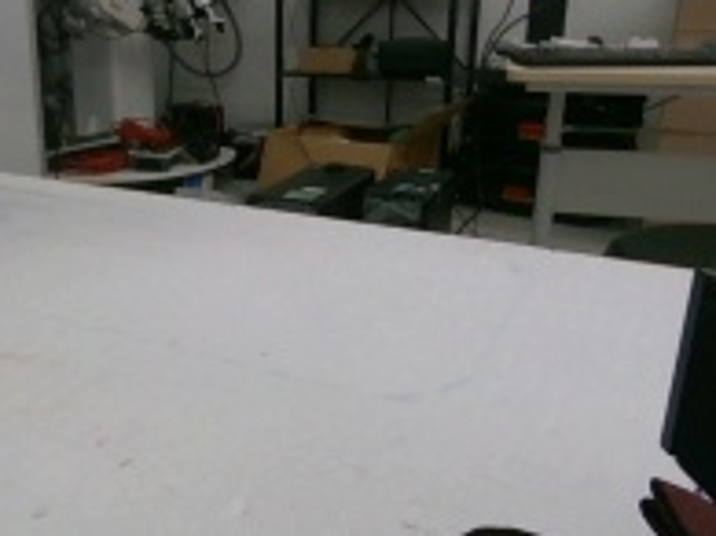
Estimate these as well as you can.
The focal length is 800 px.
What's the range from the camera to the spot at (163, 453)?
24.0cm.

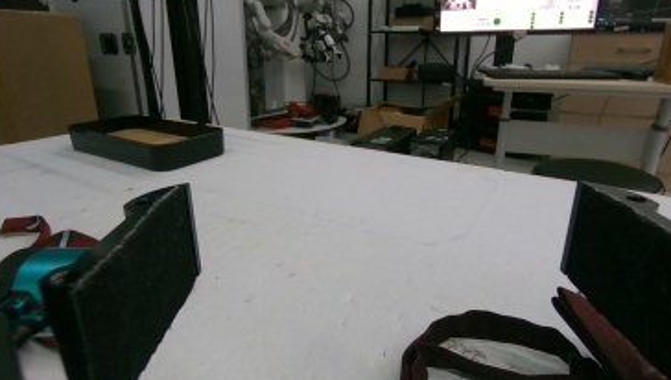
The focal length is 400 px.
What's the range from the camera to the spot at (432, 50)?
317.7cm.

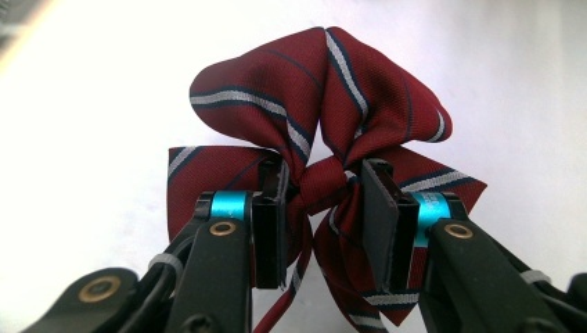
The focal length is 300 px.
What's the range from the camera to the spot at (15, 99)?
26.6cm.

